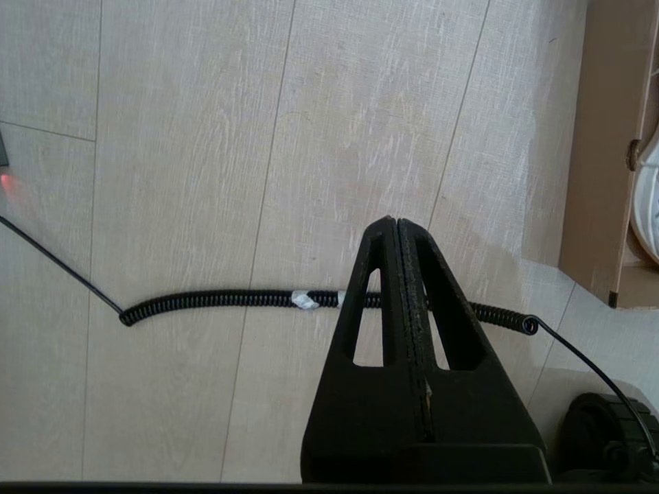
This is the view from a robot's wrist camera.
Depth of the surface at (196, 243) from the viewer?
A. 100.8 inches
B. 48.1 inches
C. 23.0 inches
C
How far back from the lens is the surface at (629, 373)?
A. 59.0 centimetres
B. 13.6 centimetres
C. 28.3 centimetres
A
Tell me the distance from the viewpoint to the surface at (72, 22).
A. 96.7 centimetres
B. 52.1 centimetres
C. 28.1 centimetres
B
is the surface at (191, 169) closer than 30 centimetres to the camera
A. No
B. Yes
A
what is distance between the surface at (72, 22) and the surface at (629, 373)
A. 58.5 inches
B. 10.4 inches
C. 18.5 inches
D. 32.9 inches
D
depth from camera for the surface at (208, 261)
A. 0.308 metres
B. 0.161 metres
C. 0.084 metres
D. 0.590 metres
D
